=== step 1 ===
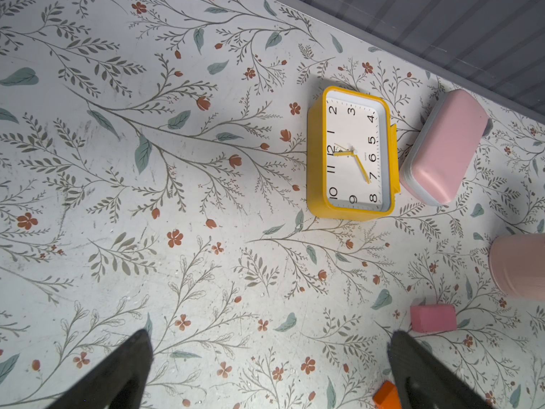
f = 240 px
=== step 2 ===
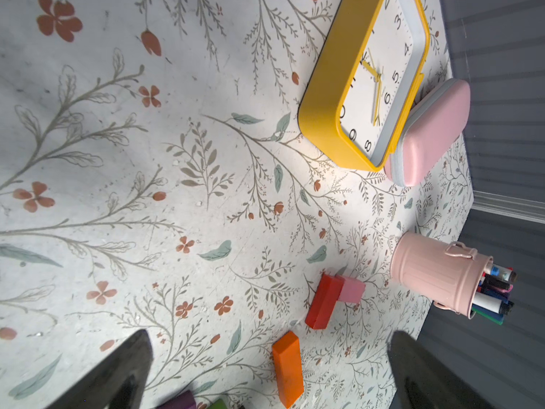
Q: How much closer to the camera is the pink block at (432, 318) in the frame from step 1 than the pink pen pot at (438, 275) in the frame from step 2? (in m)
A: 0.053 m
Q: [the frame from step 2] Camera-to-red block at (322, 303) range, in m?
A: about 0.281 m
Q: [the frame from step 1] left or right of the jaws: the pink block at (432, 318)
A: right
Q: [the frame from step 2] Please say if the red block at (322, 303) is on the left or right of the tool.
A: right
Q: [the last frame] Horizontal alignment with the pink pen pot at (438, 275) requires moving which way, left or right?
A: right
